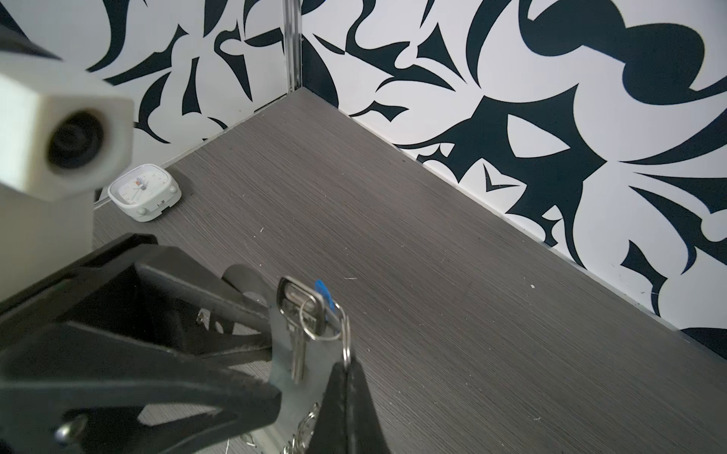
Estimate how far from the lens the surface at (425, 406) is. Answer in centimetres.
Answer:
I'd estimate 37.1 centimetres.
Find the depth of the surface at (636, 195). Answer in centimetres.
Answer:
About 43.4 centimetres.
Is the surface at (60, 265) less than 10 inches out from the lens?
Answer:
Yes.
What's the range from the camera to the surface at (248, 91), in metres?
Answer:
About 0.663 metres.
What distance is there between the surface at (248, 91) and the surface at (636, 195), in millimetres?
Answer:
Roughly 836 millimetres in a straight line.
